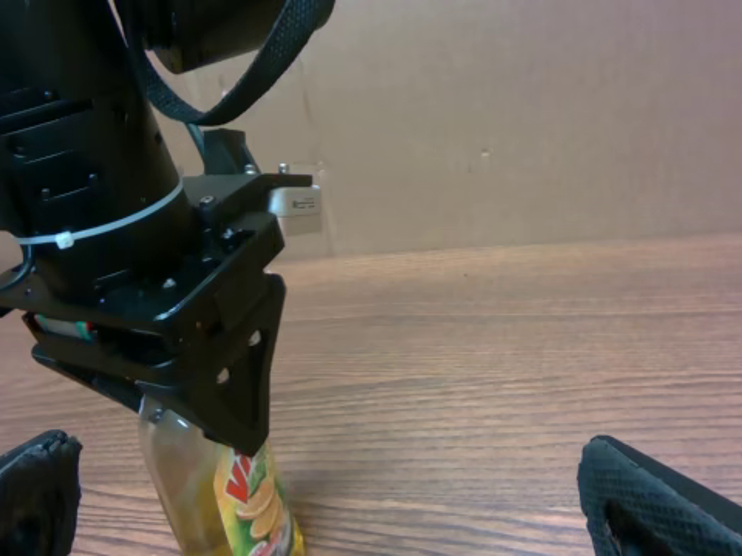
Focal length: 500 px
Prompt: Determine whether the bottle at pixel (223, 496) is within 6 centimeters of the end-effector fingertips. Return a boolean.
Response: False

